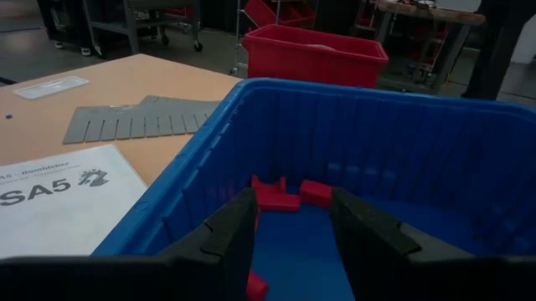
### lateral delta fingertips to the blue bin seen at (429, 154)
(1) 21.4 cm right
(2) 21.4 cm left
(1) 21.4 cm right

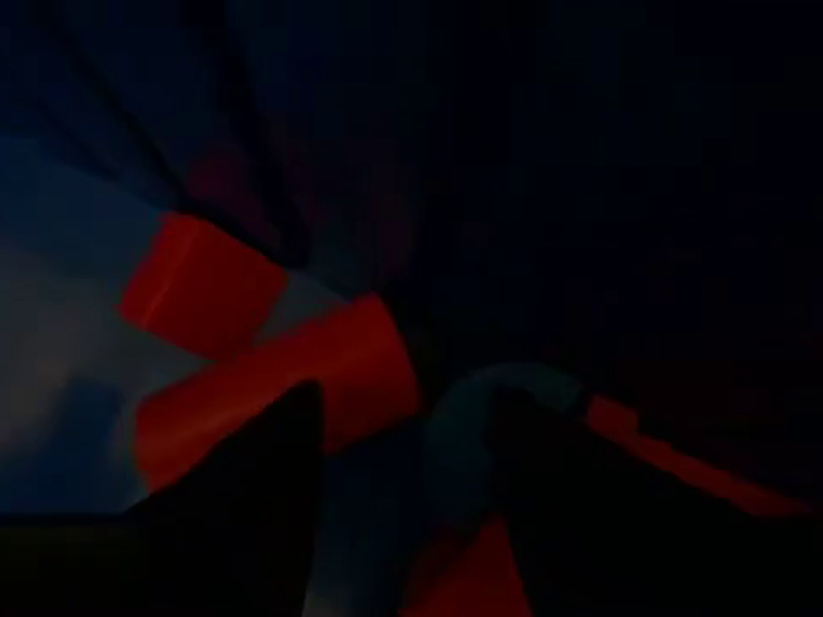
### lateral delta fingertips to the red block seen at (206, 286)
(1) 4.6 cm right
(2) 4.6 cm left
(2) 4.6 cm left

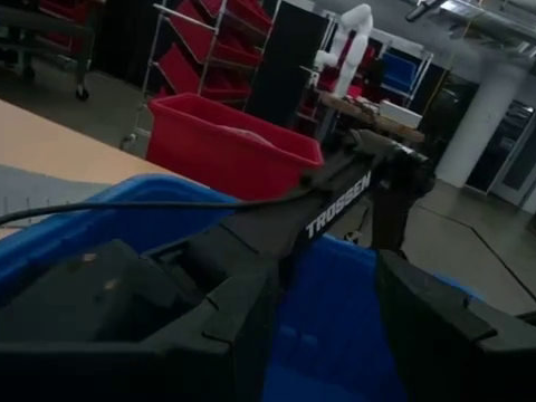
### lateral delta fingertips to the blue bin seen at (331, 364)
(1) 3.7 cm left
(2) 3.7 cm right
(2) 3.7 cm right

